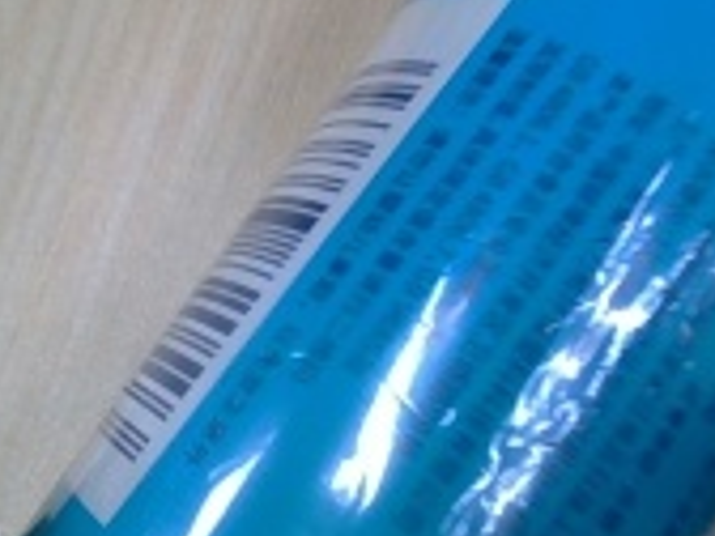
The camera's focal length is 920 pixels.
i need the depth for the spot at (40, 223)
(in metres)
0.135 metres.
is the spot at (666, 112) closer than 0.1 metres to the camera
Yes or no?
Yes.
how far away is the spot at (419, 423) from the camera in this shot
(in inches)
2.8 inches.
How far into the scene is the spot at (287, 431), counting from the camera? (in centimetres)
7.4 centimetres.
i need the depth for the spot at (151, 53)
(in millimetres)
145 millimetres.
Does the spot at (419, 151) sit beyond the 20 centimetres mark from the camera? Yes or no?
No.
